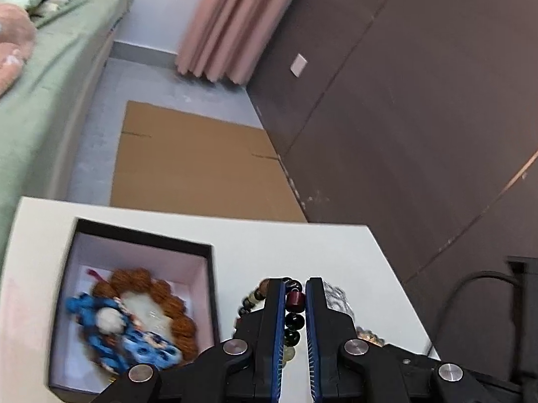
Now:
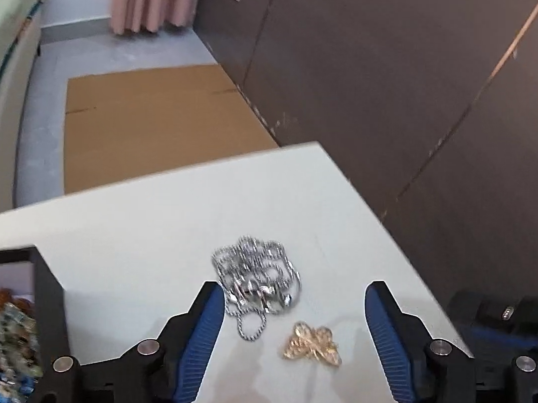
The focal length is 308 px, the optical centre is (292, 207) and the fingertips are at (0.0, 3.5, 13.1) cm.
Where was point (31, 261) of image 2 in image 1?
[205, 256]
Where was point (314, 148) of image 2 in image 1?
[363, 230]
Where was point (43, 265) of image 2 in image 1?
[209, 264]
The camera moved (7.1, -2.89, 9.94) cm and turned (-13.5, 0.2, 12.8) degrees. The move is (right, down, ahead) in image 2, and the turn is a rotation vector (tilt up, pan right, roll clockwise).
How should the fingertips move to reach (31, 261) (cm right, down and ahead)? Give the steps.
In image 1: (205, 256)
Lens distortion: too large to triangulate
Depth ≈ 11.2 cm
Right of the camera ≈ -13.3 cm
Down from the camera ≈ 2.7 cm
From the fingertips = (right, down, depth) − fingertips = (-13.3, 2.7, 11.2) − (0.0, 3.5, 13.1) = (-13.3, -0.8, -1.9) cm
Between the fingers? no
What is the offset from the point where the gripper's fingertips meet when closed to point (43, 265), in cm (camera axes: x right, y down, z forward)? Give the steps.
In image 1: (209, 264)
Lens distortion: too large to triangulate
Depth ≈ 12.1 cm
Right of the camera ≈ -13.2 cm
Down from the camera ≈ 3.0 cm
From the fingertips = (right, down, depth) − fingertips = (-13.2, 3.0, 12.1) − (0.0, 3.5, 13.1) = (-13.2, -0.5, -1.0) cm
Between the fingers? no
